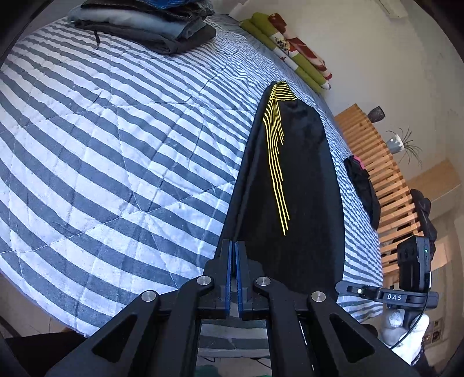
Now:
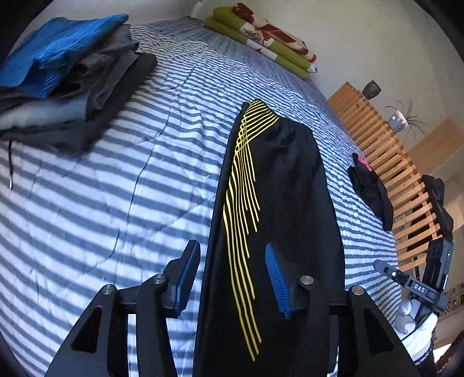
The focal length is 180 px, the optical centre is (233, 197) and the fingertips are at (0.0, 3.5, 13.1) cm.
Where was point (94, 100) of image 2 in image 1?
[186, 31]
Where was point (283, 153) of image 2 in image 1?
[298, 119]
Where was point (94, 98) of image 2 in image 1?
[187, 30]
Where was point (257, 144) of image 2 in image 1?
[282, 105]
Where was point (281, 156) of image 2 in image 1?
[296, 120]
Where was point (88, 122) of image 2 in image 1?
[176, 41]
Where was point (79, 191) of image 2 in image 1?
[166, 68]
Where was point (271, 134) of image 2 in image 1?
[290, 105]
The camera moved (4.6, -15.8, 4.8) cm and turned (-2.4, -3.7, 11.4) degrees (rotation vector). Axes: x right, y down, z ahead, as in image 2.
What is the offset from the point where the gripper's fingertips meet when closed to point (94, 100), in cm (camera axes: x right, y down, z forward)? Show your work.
In image 1: (186, 31)
Lens distortion: too large to triangulate
Estimated depth ≈ 14.5 cm
Right of the camera ≈ -17.1 cm
Down from the camera ≈ -12.0 cm
From the fingertips = (right, down, depth) - fingertips = (-17.1, -12.0, 14.5) - (0.0, 3.5, 13.1) = (-17.1, -15.5, 1.4) cm
Between the fingers? no
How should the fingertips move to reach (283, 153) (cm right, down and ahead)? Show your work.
In image 1: (298, 119)
Lens distortion: too large to triangulate
Estimated depth ≈ 32.3 cm
Right of the camera ≈ 9.6 cm
Down from the camera ≈ -8.4 cm
From the fingertips = (right, down, depth) - fingertips = (9.6, -8.4, 32.3) - (0.0, 3.5, 13.1) = (9.6, -11.9, 19.2) cm
Between the fingers? no
